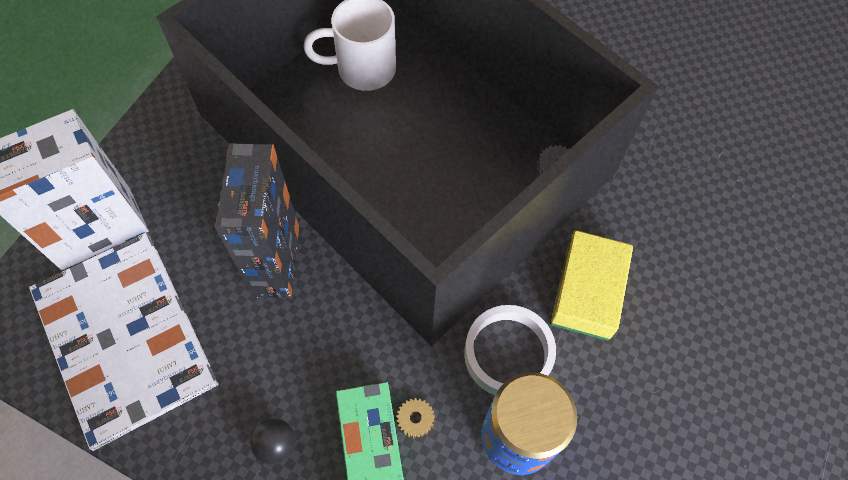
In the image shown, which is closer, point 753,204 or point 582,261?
point 582,261

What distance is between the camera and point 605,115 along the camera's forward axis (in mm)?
774

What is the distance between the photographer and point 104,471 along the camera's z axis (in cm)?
128.5

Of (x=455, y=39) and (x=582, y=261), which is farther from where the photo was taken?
(x=455, y=39)

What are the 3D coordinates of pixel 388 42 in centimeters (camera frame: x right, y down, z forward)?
(-4.1, -22.8, 84.1)

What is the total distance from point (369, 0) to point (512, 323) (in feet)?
1.343

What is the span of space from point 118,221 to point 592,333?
51.3 centimetres

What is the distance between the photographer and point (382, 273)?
71.8 cm

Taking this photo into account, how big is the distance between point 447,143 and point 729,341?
381 millimetres

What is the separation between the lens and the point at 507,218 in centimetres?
63.8

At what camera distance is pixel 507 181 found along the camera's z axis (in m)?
0.846

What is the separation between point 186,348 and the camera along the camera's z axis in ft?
2.454

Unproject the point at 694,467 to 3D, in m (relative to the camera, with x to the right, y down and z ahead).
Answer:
(0.265, 0.223, 0.715)

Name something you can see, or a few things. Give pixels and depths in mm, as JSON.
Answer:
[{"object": "sponge", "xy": [592, 285], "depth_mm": 756}, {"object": "box", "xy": [65, 191], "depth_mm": 692}]

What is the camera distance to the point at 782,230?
82.8 centimetres

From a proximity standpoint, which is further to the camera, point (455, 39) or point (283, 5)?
point (455, 39)

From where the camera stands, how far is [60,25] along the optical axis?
171.0 cm

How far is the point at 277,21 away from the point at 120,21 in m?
1.058
